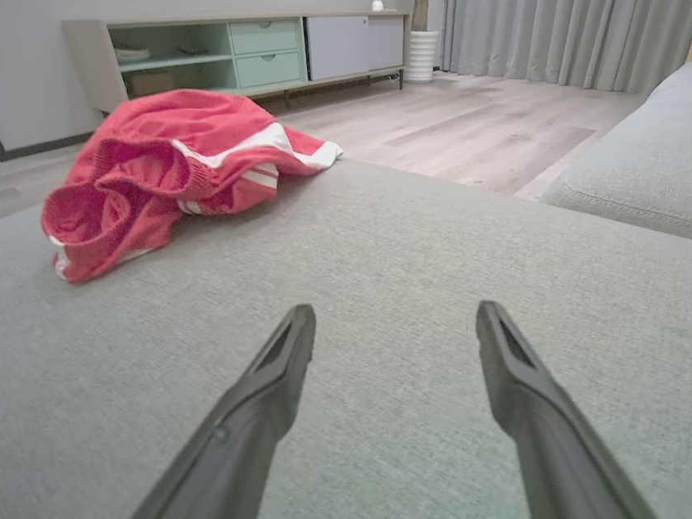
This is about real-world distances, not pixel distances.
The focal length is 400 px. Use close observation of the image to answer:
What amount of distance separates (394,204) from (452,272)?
129 mm

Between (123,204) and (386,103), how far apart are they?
2.606 meters

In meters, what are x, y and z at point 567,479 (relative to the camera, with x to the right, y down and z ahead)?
(0.035, 0.035, 0.058)

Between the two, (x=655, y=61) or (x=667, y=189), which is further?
(x=655, y=61)

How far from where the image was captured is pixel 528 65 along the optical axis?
3.403m

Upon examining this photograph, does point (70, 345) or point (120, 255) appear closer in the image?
point (70, 345)

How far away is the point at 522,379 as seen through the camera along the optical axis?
0.252 ft

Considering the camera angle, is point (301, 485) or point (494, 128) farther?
point (494, 128)

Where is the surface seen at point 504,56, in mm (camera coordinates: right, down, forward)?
(1392, -1790, 3506)

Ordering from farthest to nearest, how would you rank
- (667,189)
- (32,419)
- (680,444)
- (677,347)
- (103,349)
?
(667,189) → (103,349) → (32,419) → (677,347) → (680,444)

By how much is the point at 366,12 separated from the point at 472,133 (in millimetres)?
1161

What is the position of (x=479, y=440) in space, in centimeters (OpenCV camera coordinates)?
(5.8, 8.0, 16.8)

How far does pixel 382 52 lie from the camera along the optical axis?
279.7 cm

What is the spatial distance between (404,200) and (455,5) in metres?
4.035

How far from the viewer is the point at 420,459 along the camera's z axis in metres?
0.165

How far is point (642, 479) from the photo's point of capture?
14.4 cm

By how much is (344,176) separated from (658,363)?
0.347m

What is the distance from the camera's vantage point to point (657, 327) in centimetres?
21.1

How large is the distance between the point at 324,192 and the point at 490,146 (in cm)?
167.2

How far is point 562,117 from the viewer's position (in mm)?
2299

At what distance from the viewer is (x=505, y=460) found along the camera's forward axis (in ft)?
0.522

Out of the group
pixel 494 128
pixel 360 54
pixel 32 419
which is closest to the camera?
pixel 32 419

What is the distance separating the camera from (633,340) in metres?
0.205
